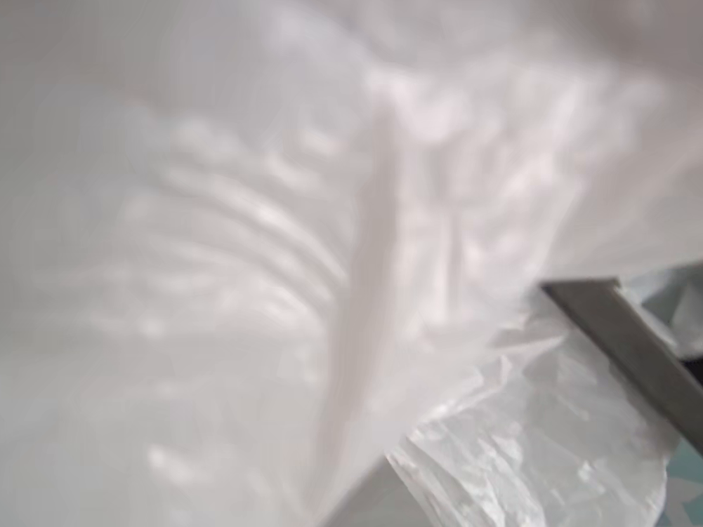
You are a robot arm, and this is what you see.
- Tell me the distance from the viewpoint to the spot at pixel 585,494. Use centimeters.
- Looks like 14.6 centimeters.
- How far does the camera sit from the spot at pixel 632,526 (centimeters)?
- Estimated at 14.5 centimeters.
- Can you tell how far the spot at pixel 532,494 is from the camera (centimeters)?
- I'd say 14.8 centimeters.
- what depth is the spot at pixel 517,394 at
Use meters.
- Roughly 0.140 meters.
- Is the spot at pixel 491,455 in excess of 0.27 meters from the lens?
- No
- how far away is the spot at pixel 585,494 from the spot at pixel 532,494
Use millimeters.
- It comes to 14 millimeters.
